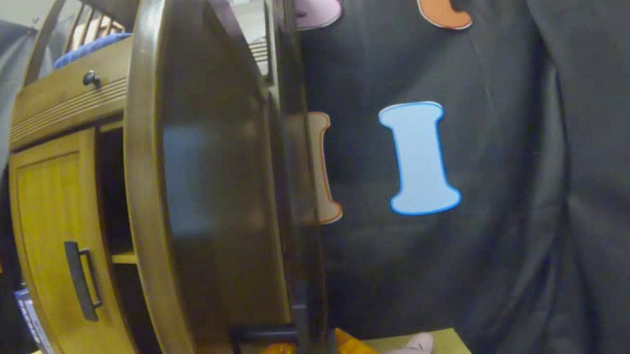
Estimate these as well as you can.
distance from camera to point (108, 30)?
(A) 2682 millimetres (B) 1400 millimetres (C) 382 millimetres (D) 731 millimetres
(D)
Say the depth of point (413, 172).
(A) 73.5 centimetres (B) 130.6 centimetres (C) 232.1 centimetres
(A)
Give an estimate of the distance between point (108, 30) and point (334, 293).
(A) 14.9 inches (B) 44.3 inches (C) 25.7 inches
(B)
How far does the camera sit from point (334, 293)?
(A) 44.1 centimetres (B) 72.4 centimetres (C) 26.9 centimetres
(B)
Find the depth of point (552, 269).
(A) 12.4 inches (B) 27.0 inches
(B)
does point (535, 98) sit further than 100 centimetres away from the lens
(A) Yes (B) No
(B)
